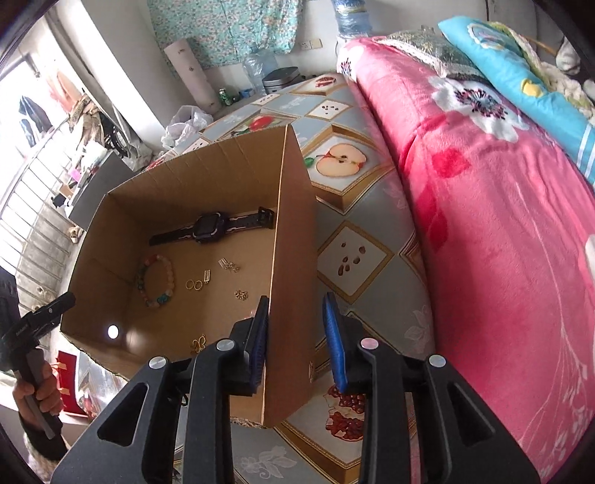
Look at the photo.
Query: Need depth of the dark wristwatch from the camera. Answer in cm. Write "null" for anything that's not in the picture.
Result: 28
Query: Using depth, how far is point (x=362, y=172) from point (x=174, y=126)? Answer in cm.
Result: 164
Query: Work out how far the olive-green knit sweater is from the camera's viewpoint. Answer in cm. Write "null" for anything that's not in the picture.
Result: null
